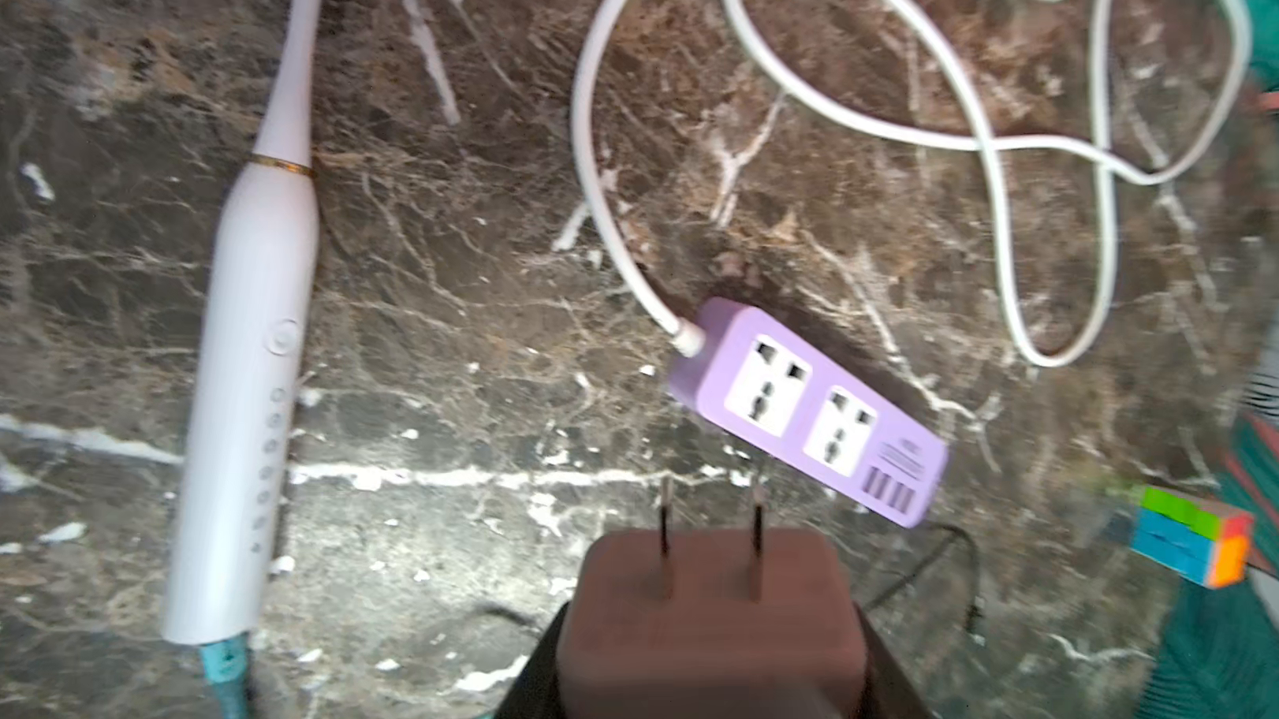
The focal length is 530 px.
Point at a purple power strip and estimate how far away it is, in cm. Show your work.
Location: (758, 385)
Edge pixels: (784, 461), (838, 365)
Span in the image = sqrt((838 - 784)^2 + (461 - 365)^2) = 110 px
Actual span ≈ 4.8 cm
Depth = focal length * actual span / span in the image = 530 * 4.8 / 110 = 23.1 cm
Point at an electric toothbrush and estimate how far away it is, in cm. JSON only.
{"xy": [269, 224], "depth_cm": 15.5}
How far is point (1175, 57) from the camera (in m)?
0.41
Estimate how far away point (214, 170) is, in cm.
16.3
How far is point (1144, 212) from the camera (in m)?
0.41
